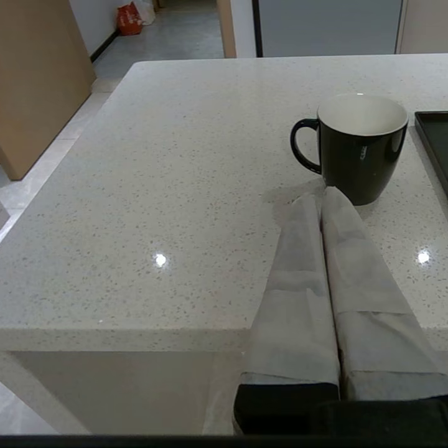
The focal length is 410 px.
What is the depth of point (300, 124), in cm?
43.0
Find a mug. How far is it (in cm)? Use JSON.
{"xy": [361, 147], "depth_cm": 38.2}
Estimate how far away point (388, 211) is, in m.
0.44
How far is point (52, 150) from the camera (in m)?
2.28
